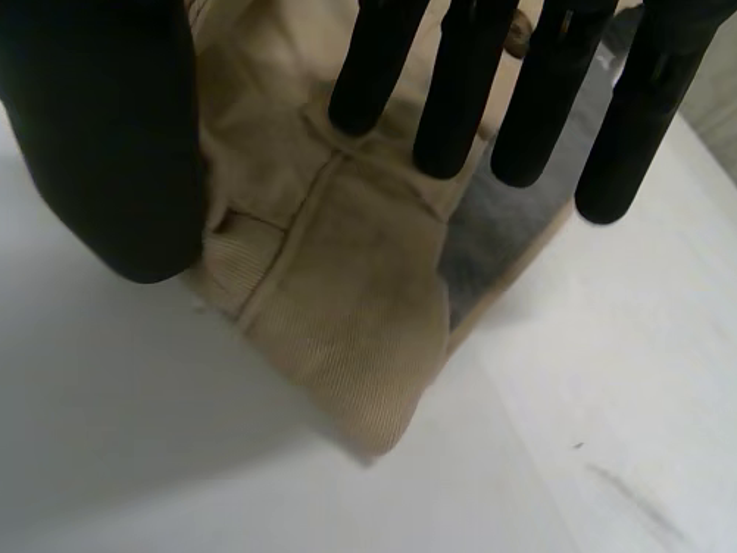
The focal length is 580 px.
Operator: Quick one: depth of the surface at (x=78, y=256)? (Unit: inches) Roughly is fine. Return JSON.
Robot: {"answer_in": 10}
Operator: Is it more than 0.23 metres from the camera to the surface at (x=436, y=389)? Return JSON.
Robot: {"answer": true}
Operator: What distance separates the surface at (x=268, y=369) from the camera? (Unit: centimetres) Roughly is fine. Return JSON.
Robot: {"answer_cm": 26}
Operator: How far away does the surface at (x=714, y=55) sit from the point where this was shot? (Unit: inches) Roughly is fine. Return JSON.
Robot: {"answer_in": 23}
